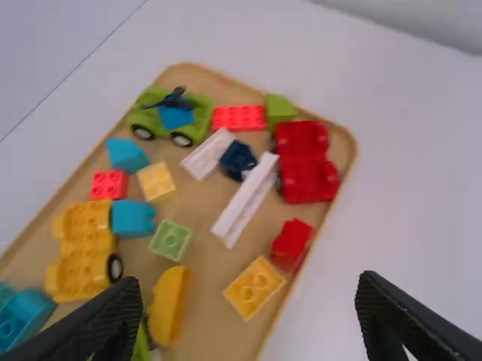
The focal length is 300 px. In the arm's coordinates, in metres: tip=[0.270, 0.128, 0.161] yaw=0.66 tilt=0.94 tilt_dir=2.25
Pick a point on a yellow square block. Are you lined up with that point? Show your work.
Yellow square block: pixel (255, 287)
Going straight down, the gripper lands at: (257, 321)
Gap right in the image ~ 0.000 m
Gap up in the image ~ 0.026 m
Image right, in the arm's axes = (cos(yaw), sin(yaw)) = (cos(0.66), sin(0.66)) = (0.790, 0.613)
Image up, in the arm's axes = (-sin(yaw), cos(yaw)) = (-0.613, 0.790)
Move = gap right * image right + gap up * image up = 0.000 * (0.790, 0.613) + 0.026 * (-0.613, 0.790) = (-0.016, 0.021) m
New position = tip + move = (0.270, 0.128) + (-0.016, 0.021) = (0.254, 0.149) m
Distance to move = sqrt((-0.016)**2 + 0.021**2) = 0.026 m
Lined up (within 0.02 m)? 0.026 >= 0.02, so no
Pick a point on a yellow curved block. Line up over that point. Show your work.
Yellow curved block: pixel (169, 303)
Going straight down, the gripper lands at: (257, 321)
Gap right in the image ~ -0.074 m
Gap up in the image ~ 0.013 m
Image right, in the arm's axes = (cos(yaw), sin(yaw)) = (cos(0.66), sin(0.66)) = (0.790, 0.613)
Image up, in the arm's axes = (-sin(yaw), cos(yaw)) = (-0.613, 0.790)
Move = gap right * image right + gap up * image up = -0.074 * (0.790, 0.613) + 0.013 * (-0.613, 0.790) = (-0.066, -0.035) m
New position = tip + move = (0.270, 0.128) + (-0.066, -0.035) = (0.204, 0.093) m
Distance to move = sqrt((-0.066)**2 + (-0.035)**2) = 0.075 m
Already lined up (within 0.02 m)? 0.075 >= 0.02, so no
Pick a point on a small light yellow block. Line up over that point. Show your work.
Small light yellow block: pixel (156, 181)
Going straight down, the gripper lands at: (257, 321)
Gap right in the image ~ -0.104 m
Gap up in the image ~ 0.135 m
Image right, in the arm's axes = (cos(yaw), sin(yaw)) = (cos(0.66), sin(0.66)) = (0.790, 0.613)
Image up, in the arm's axes = (-sin(yaw), cos(yaw)) = (-0.613, 0.790)
Move = gap right * image right + gap up * image up = -0.104 * (0.790, 0.613) + 0.135 * (-0.613, 0.790) = (-0.165, 0.043) m
New position = tip + move = (0.270, 0.128) + (-0.165, 0.043) = (0.105, 0.171) m
Distance to move = sqrt((-0.165)**2 + 0.043**2) = 0.171 m
Already lined up (within 0.02 m)? 0.171 >= 0.02, so no
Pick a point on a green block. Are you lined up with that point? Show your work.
Green block: pixel (172, 241)
Going straight down, the gripper lands at: (257, 321)
Gap right in the image ~ -0.080 m
Gap up in the image ~ 0.071 m
Image right, in the arm's axes = (cos(yaw), sin(yaw)) = (cos(0.66), sin(0.66)) = (0.790, 0.613)
Image up, in the arm's axes = (-sin(yaw), cos(yaw)) = (-0.613, 0.790)
Move = gap right * image right + gap up * image up = -0.080 * (0.790, 0.613) + 0.071 * (-0.613, 0.790) = (-0.107, 0.007) m
New position = tip + move = (0.270, 0.128) + (-0.107, 0.007) = (0.163, 0.135) m
Distance to move = sqrt((-0.107)**2 + 0.007**2) = 0.107 m
Lined up (within 0.02 m)? 0.107 >= 0.02, so no
